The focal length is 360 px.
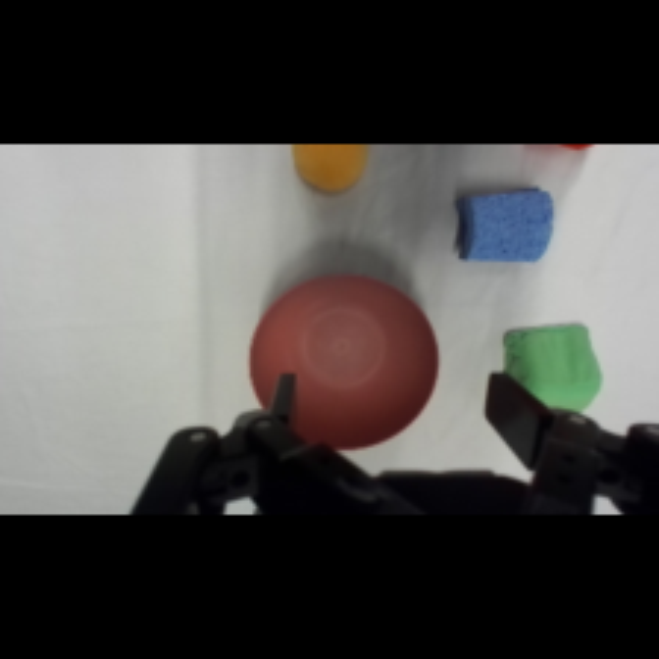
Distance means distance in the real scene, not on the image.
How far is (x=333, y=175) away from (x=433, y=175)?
0.11 m

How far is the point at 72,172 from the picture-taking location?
345 mm

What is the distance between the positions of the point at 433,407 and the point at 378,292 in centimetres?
16.1

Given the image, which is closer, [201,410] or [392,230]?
[392,230]

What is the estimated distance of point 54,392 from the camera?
0.41 metres

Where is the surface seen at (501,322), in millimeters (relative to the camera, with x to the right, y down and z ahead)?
(183, -13, 381)

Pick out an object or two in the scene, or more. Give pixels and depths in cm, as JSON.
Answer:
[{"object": "pink bowl", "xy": [342, 360], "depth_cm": 39.4}, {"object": "green triangle", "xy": [557, 366], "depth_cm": 35.2}]

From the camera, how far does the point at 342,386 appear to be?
40.2 centimetres

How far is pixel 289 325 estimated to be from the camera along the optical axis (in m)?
0.37

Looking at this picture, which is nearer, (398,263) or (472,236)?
(472,236)

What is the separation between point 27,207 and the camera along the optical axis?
1.164ft

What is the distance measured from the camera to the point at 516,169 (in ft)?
1.11

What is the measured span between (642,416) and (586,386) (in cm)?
13.4

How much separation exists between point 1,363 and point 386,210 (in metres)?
0.46

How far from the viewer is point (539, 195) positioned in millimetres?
306

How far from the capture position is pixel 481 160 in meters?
0.34

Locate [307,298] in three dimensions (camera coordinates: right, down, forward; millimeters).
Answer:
(-23, -35, 351)
